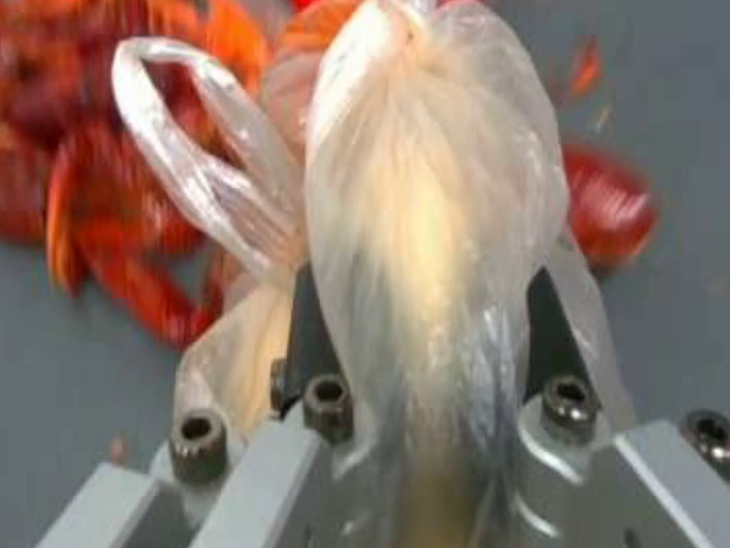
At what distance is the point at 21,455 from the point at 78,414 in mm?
19

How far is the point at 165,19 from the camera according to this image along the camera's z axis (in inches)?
10.71

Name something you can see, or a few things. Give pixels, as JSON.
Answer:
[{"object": "clear plastic bag", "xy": [428, 180]}]

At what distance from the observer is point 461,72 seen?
0.413ft

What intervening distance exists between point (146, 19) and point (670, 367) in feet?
0.73

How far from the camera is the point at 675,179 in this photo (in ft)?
0.76

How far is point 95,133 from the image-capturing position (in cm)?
23.6

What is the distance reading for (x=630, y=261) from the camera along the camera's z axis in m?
0.22

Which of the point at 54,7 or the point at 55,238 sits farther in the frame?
the point at 54,7

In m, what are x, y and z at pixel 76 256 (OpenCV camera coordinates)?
(-0.102, -0.005, 0.232)

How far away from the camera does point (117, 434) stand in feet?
0.68

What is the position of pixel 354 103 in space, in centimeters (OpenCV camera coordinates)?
(-0.2, -2.4, 12.1)

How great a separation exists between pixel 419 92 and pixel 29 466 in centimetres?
15.9

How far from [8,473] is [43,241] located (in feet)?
0.23

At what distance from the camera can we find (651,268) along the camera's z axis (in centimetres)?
21.4

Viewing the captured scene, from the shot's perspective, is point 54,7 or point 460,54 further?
point 54,7

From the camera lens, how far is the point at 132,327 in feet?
0.74
